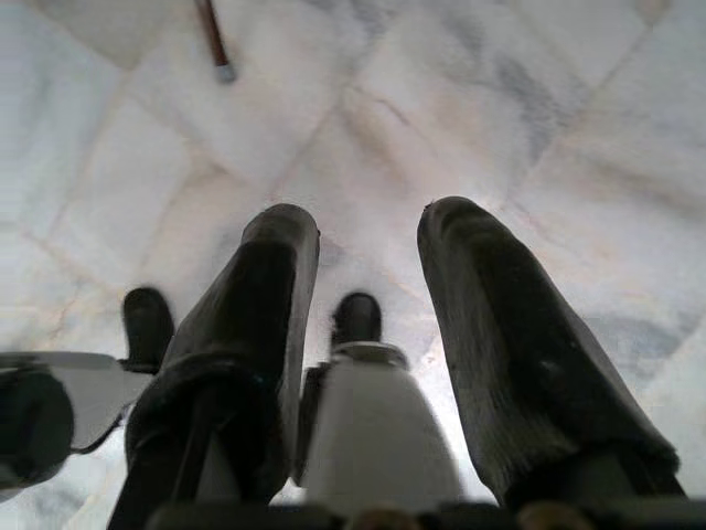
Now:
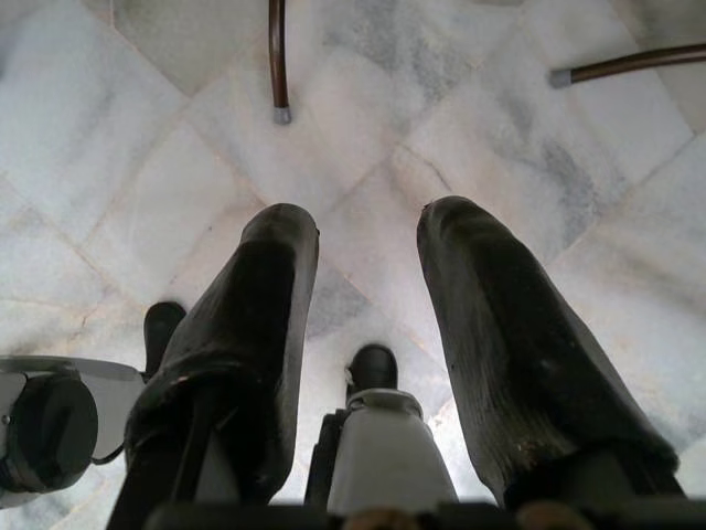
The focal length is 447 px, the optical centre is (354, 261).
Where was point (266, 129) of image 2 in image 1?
[212, 91]
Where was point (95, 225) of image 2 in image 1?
[57, 218]
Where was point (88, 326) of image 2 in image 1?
[67, 321]
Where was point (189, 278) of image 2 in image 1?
[161, 257]
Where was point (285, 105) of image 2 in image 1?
[225, 63]
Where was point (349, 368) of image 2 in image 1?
[332, 316]
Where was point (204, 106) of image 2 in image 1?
[145, 78]
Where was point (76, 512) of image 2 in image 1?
[90, 504]
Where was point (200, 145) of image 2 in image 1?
[147, 119]
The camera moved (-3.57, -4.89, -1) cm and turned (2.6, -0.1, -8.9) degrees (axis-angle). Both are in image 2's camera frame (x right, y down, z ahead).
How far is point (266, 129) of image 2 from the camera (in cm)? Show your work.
Match in image 1: (212, 91)
Lens distortion: small
Without the rotation = (212, 91) rotated by (-2.6, 0.1, 8.9) degrees = (241, 94)
Shift in y = 94 − 129 = -35 px
Pixels from centre = 94 − 261 = -167 px
Depth = (focal length × move down − pixels from centre × move ahead) ÷ shift = (447 × (-4.89) − (-167) × (-1)) ÷ (-35) = (-2185.83 − 167) ÷ (-35) = -2352.83 ÷ (-35) = 67.2 cm
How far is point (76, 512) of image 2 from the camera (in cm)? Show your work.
Match in image 1: (90, 504)
Lens distortion: small
Without the rotation = (90, 504) rotated by (-2.6, 0.1, 8.9) degrees = (48, 485)
Shift in x = 48 − 76 = -28 px
Pixels from centre = 48 − 354 = -306 px
Depth = (focal length × move right − pixels from centre × move ahead) ÷ shift = (447 × (-3.57) − (-306) × (-1)) ÷ (-28) = (-1595.79 − 306) ÷ (-28) = -1901.79 ÷ (-28) = 67.9 cm
